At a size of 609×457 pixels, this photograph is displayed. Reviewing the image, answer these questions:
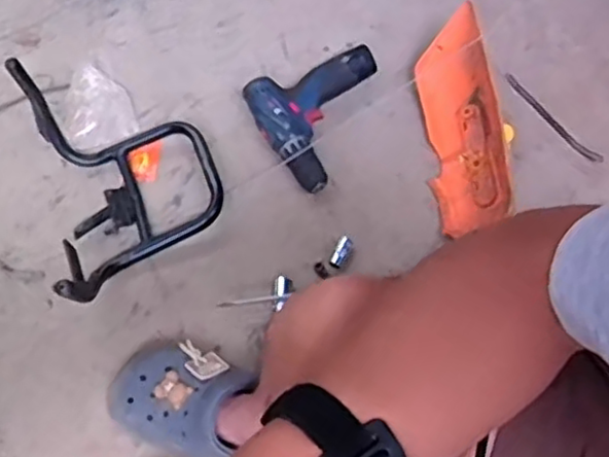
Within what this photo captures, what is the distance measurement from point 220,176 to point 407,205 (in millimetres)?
254

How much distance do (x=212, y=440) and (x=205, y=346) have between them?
0.14 metres

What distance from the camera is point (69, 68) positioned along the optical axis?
1026mm

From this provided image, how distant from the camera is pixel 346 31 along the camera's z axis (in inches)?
40.97

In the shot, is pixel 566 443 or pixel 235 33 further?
pixel 235 33

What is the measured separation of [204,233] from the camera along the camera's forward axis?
35.76 inches

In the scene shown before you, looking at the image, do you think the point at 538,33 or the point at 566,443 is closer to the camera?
the point at 566,443

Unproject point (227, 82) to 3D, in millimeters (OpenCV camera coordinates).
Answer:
(-112, -212, 1005)

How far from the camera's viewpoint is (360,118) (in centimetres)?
97.1

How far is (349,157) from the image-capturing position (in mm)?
945

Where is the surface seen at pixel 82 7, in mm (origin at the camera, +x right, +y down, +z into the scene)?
(-350, -348, 1074)

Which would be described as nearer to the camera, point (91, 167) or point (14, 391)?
point (14, 391)

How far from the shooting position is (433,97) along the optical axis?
3.136 ft

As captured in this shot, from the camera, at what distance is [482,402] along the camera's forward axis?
358mm

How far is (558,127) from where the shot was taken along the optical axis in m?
0.97

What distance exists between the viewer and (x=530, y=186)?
3.075ft

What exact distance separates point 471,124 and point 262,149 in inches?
11.12

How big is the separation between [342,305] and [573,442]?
142 mm

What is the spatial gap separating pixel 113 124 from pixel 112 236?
7.09 inches

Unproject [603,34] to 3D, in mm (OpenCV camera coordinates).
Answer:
(441, -287, 1043)

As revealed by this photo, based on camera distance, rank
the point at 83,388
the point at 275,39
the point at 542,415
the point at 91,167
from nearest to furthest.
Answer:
the point at 542,415, the point at 83,388, the point at 91,167, the point at 275,39

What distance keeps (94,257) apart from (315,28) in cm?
46.9

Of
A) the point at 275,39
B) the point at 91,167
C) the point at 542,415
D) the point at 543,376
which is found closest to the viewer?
the point at 543,376
